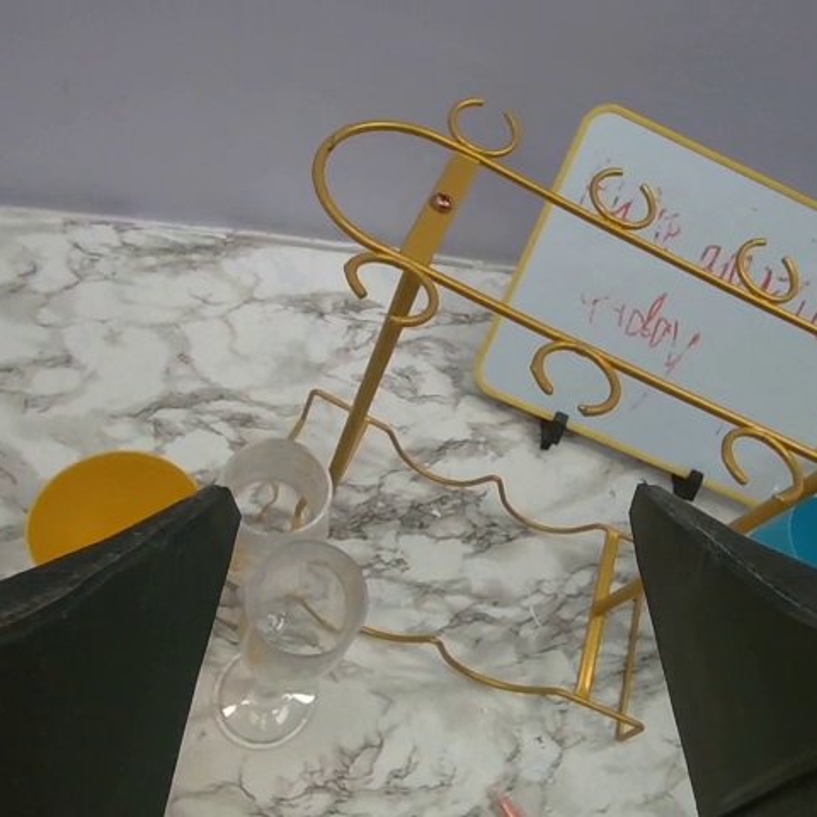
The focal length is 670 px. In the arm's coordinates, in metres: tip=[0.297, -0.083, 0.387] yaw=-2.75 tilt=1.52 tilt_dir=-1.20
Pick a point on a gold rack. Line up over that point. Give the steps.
Gold rack: pixel (414, 256)
Spot straight below the gripper: (266, 772)
Offset right in the picture ≈ 0.001 m
Offset up in the picture ≈ 0.127 m
Picture right, in the arm's axes = (cos(yaw), sin(yaw)) = (cos(-2.75), sin(-2.75)) = (-0.924, -0.382)
Picture up, in the arm's axes = (-sin(yaw), cos(yaw)) = (0.382, -0.924)
Move = offset right × picture right + offset up × picture up = 0.001 × (-0.924, -0.382) + 0.127 × (0.382, -0.924) = (0.048, -0.118) m
New position = tip + move = (0.297, -0.083) + (0.048, -0.118) = (0.345, -0.201) m
Distance to move = √(0.048² + (-0.118)²) = 0.127 m
Lined up already (within 0.02 m)? 0.127 ≥ 0.02, so no
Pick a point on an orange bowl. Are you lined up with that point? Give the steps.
Orange bowl: pixel (114, 489)
Spot straight below the gripper: (266, 772)
Offset right in the picture ≈ -0.111 m
Offset up in the picture ≈ 0.108 m
Picture right, in the arm's axes = (cos(yaw), sin(yaw)) = (cos(-2.75), sin(-2.75)) = (-0.924, -0.382)
Picture up, in the arm's axes = (-sin(yaw), cos(yaw)) = (0.382, -0.924)
Move = offset right × picture right + offset up × picture up = -0.111 × (-0.924, -0.382) + 0.108 × (0.382, -0.924) = (0.144, -0.057) m
New position = tip + move = (0.297, -0.083) + (0.144, -0.057) = (0.441, -0.140) m
Distance to move = √(0.144² + (-0.057)²) = 0.155 m
Lined up (within 0.02 m)? 0.155 ≥ 0.02, so no
